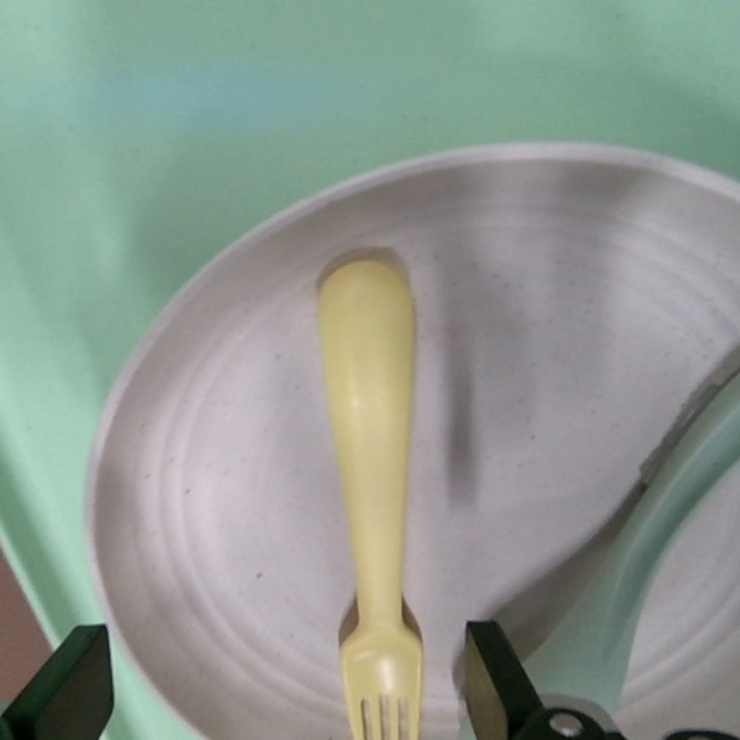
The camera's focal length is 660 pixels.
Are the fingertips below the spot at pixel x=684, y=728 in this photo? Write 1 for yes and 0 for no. 0.
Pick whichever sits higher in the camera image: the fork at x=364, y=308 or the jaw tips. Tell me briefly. In the camera image, the fork at x=364, y=308 appears higher than the jaw tips.
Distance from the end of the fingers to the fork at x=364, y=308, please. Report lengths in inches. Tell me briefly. The fork sits 3 inches from the gripper's fingertips.
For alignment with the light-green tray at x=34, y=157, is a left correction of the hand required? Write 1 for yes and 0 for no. 1
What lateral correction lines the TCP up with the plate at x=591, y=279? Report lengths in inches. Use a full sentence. In the left-right direction, the plate is displaced from the claw by 3 inches to the right.
